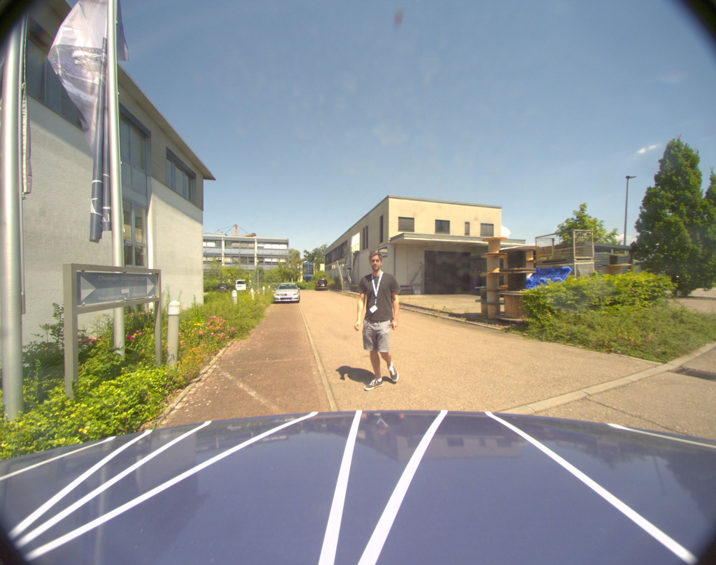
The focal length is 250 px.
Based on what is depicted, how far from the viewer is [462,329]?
836 cm

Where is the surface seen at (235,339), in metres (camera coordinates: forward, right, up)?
(6.50, -3.21, -1.40)

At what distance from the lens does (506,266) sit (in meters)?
8.81

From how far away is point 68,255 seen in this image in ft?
24.1

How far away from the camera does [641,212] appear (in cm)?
1599

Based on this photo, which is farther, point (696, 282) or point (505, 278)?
point (696, 282)

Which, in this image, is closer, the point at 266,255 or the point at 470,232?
the point at 470,232

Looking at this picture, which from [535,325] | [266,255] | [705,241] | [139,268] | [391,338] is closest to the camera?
[391,338]

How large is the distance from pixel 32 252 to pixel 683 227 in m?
27.6

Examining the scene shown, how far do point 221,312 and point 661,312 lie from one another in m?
12.8

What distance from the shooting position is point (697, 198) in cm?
1368

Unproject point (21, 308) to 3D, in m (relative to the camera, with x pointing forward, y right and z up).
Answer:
(6.15, -8.27, -0.55)

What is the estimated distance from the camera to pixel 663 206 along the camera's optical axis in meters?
14.6

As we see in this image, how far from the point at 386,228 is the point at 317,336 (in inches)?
713

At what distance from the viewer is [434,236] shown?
20.7 metres

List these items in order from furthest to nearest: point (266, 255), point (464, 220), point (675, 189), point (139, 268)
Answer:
point (266, 255) > point (464, 220) > point (675, 189) > point (139, 268)

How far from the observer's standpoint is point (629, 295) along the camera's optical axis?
6.81 meters

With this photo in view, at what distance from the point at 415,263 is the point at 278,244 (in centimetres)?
3635

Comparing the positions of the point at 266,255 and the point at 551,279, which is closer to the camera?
the point at 551,279

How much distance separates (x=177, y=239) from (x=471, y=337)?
1504 cm

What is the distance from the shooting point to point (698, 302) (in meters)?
13.1

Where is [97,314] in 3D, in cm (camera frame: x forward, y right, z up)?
(275, -286, -32)

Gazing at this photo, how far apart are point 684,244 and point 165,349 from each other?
23.4 m
